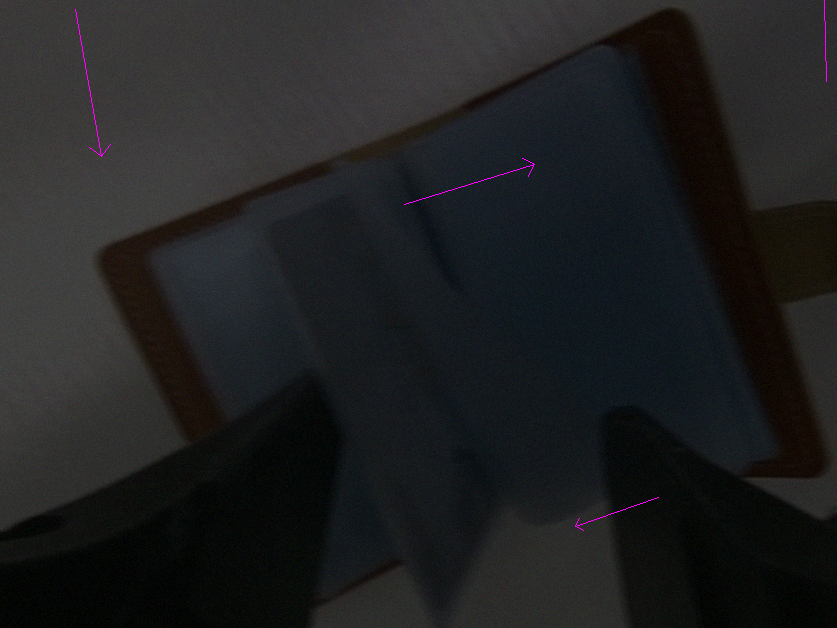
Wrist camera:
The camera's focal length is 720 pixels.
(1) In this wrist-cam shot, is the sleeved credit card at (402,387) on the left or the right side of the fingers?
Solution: Pretty sure it's left.
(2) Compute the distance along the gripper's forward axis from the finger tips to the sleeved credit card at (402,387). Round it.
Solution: Estimated 1 cm.
